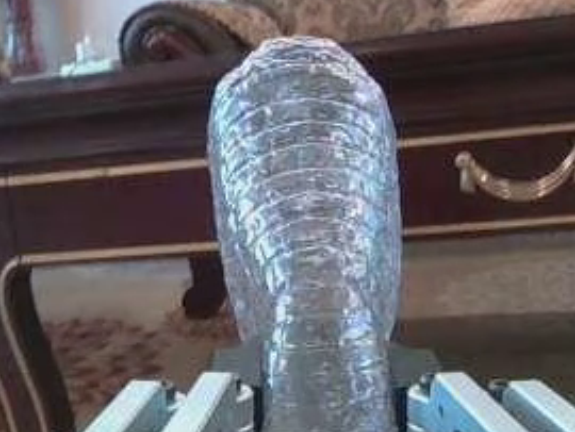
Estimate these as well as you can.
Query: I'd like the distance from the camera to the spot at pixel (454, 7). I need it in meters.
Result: 2.440 m
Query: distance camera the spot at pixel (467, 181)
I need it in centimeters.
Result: 84.0 cm
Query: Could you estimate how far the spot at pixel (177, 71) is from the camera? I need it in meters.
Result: 0.843 m
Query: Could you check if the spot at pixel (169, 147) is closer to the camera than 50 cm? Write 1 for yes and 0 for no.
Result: 0
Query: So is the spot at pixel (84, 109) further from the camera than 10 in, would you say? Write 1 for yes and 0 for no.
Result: 1
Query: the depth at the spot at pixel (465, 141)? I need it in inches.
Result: 32.6 in
